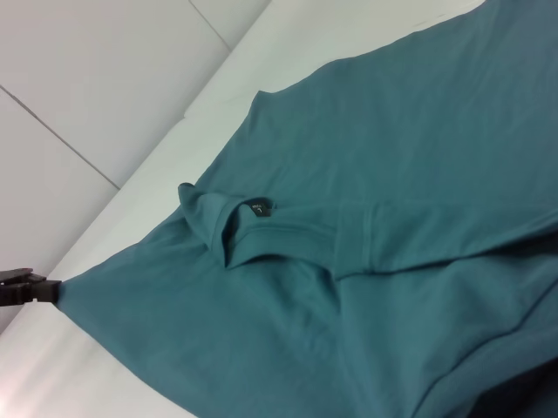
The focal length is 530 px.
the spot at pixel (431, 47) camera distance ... 20 in
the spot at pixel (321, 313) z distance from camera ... 14 in
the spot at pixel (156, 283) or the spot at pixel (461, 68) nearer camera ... the spot at pixel (461, 68)
